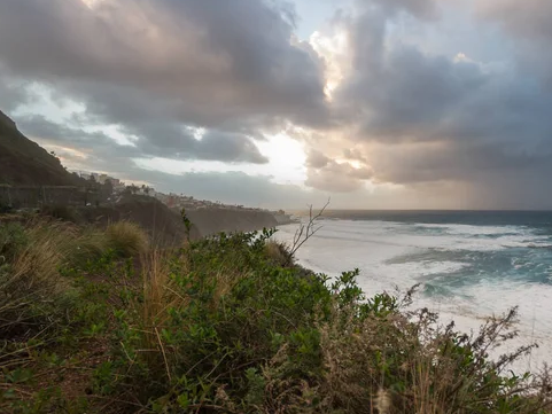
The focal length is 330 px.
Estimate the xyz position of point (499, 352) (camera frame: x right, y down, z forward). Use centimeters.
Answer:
(653, 425, 900)

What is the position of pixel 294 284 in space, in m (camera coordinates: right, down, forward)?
(0.22, 0.91, 3.78)

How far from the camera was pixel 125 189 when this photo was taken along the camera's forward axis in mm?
38420

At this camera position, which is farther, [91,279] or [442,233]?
[442,233]

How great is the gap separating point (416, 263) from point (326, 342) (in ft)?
69.8

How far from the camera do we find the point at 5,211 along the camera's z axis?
14.3 metres

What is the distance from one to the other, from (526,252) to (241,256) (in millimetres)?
28371

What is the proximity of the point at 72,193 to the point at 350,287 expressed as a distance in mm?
27608

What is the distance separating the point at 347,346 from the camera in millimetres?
1833

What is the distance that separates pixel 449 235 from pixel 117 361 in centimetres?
4362

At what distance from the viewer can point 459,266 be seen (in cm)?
1937

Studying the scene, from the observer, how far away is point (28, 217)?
33.1 feet

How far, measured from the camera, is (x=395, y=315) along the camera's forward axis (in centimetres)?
215

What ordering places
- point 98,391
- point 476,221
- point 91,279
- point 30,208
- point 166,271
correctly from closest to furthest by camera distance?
1. point 98,391
2. point 166,271
3. point 91,279
4. point 30,208
5. point 476,221

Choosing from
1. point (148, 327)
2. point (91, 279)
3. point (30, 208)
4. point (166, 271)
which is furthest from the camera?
point (30, 208)

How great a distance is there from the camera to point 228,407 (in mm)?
1687

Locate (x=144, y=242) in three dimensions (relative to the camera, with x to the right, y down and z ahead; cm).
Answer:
(-397, 109, 1021)

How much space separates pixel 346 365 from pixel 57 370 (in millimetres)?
2040

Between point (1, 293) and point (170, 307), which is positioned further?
point (1, 293)

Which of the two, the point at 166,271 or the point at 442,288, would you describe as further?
the point at 442,288

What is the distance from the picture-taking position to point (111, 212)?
26.2 meters

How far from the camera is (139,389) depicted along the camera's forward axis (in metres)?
2.19

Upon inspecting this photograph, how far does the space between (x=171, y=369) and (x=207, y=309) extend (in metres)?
0.50
